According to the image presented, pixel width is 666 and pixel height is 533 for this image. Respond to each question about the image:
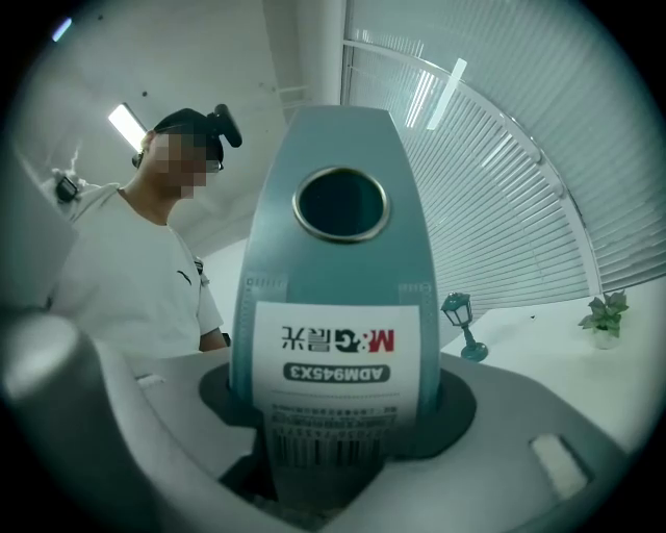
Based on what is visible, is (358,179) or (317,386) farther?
(358,179)

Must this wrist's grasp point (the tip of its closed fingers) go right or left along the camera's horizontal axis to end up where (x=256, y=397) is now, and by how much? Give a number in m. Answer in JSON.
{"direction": "left", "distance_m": 0.023}

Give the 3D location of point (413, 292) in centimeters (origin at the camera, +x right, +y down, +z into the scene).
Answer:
(3.2, 1.2, 6.0)

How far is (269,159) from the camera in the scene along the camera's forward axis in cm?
204.5

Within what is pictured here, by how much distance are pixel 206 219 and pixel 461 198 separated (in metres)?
3.580

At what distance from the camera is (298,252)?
6.4cm

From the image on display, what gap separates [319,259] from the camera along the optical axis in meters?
0.064

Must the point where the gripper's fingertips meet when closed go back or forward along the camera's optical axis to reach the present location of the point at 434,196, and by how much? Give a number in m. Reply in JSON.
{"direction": "forward", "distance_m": 0.483}

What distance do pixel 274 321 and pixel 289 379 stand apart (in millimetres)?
22

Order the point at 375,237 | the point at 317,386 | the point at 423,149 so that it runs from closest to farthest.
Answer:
the point at 317,386 < the point at 375,237 < the point at 423,149

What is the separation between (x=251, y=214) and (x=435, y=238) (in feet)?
9.411

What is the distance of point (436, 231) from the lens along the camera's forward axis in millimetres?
656

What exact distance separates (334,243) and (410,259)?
3.4 centimetres

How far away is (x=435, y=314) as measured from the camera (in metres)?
0.057

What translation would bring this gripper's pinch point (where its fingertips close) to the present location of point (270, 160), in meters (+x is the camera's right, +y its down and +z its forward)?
(-0.989, -1.641, 1.968)

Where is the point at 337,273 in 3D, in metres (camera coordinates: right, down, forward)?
(0.001, 0.004, 0.062)

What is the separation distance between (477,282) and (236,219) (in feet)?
10.754

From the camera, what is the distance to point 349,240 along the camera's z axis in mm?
66

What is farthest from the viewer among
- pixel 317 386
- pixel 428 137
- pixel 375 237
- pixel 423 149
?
pixel 423 149

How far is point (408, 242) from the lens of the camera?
0.222ft

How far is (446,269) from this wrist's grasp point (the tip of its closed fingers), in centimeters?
78.3

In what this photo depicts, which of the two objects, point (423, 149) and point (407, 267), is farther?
point (423, 149)

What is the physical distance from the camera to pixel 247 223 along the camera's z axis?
2540mm

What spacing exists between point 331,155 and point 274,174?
0.037 meters

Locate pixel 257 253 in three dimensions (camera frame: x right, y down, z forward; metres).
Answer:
(-0.033, -0.004, 0.064)

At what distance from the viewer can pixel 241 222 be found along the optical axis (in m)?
2.563

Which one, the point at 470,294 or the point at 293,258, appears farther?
the point at 470,294
